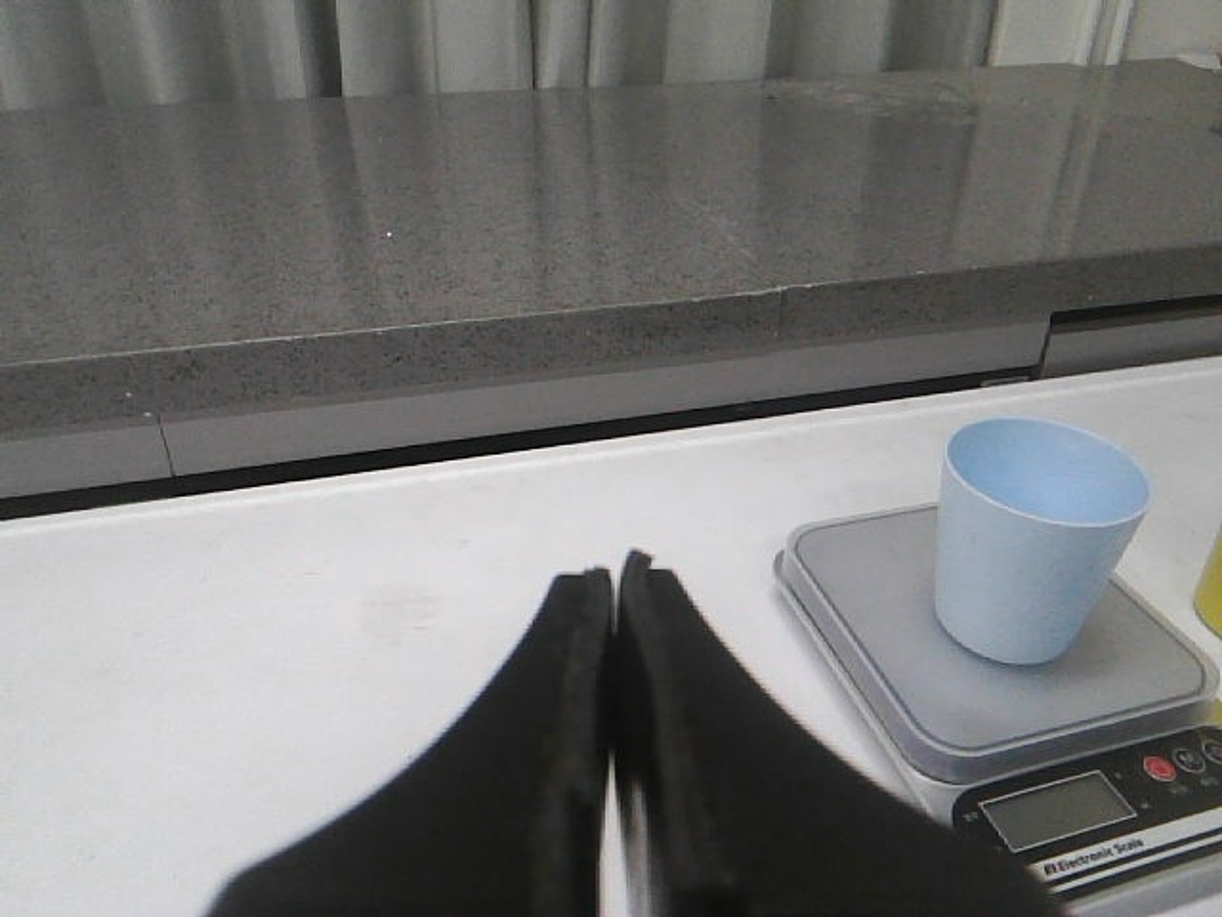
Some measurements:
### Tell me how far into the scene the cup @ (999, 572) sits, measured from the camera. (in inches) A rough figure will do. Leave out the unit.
14

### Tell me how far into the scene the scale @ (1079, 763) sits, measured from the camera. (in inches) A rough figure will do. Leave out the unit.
15

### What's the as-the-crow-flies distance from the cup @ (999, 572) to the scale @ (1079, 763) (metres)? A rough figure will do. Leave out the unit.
0.08

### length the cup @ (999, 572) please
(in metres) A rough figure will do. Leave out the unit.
0.10

